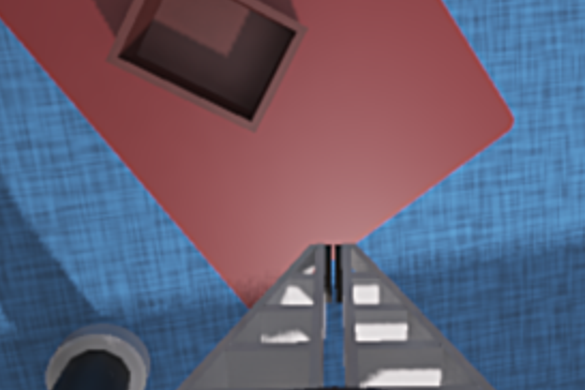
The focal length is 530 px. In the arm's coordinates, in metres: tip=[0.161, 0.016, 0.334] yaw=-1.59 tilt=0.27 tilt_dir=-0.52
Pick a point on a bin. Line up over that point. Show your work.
Bin: at (206, 41)
Where the gripper would land: (282, 105)
Gap right in the picture ≈ -0.066 m
Gap up in the picture ≈ 0.059 m
Picture right, in the arm's axes = (cos(yaw), sin(yaw)) = (cos(-1.59), sin(-1.59)) = (-0.019, -1.000)
Picture up, in the arm's axes = (-sin(yaw), cos(yaw)) = (1.000, -0.019)
Move = gap right × picture right + gap up × picture up = -0.066 × (-0.019, -1.000) + 0.059 × (1.000, -0.019) = (0.060, 0.065) m
Target = tip + move = (0.161, 0.016) + (0.060, 0.065) = (0.221, 0.081) m
Distance to move = √(0.060² + 0.065²) = 0.088 m
Lined up to begin with (within 0.02 m)? 0.088 ≥ 0.02, so no
